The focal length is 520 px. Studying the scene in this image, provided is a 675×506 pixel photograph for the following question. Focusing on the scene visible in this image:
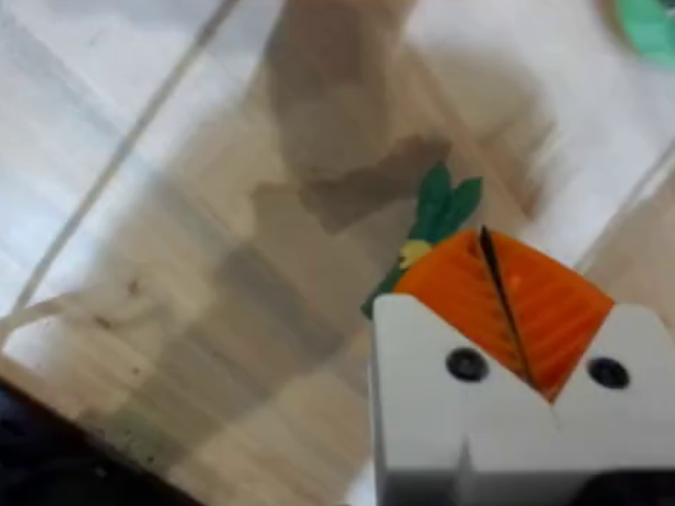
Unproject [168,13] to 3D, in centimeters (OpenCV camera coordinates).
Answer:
(-8.2, -11.7, 25.8)

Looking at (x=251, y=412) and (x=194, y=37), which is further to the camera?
(x=251, y=412)

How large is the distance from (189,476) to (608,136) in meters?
0.350

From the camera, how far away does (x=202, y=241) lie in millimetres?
299

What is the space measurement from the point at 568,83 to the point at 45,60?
0.286 meters

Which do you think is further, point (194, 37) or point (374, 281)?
point (374, 281)

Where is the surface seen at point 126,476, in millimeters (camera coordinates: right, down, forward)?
(-132, 140, 330)

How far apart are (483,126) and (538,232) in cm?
8.3

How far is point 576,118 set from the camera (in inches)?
12.65

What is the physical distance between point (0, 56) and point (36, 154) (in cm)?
4.7

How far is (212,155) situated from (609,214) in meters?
0.261

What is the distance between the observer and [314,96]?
11.23 inches

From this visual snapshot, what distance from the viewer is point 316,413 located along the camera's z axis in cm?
35.1

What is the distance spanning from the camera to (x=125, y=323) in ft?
1.002

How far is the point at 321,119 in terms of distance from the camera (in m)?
0.290

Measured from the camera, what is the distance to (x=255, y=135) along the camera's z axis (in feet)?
0.938

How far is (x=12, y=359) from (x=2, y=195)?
0.308 ft

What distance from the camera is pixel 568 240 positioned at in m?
0.348

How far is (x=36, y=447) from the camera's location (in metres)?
0.311

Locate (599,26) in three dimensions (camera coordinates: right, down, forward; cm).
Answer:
(15.6, -13.4, 30.6)
